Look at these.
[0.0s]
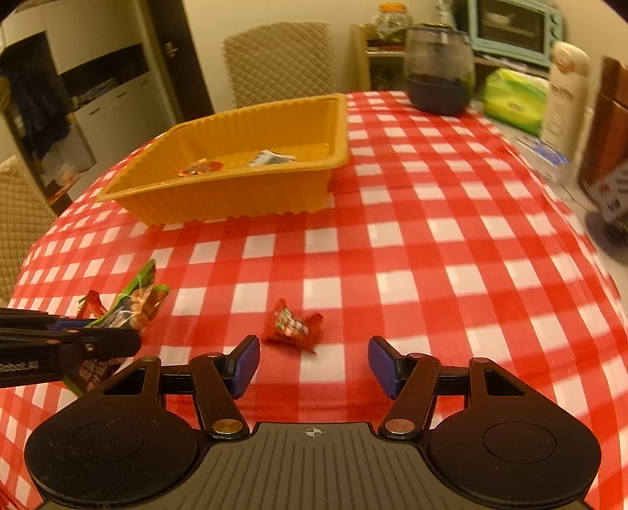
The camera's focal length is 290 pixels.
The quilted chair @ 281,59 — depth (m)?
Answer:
approximately 0.919 m
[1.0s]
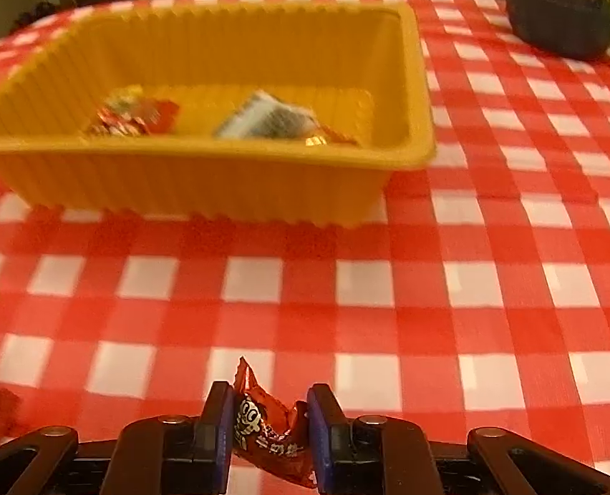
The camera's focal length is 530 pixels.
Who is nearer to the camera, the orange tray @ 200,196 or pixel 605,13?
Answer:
the orange tray @ 200,196
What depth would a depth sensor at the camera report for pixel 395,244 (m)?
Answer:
approximately 0.280 m
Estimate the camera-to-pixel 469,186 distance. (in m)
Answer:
approximately 0.311 m
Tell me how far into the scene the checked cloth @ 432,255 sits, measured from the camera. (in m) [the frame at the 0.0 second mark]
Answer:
approximately 0.221 m
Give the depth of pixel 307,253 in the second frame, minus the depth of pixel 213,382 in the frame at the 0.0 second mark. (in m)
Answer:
0.201 m
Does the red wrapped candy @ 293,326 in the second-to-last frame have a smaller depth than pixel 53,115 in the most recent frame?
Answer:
yes
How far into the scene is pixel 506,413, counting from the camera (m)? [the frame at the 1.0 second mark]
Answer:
approximately 0.207 m
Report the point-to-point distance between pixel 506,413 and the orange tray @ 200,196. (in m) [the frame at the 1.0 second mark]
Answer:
approximately 0.185 m
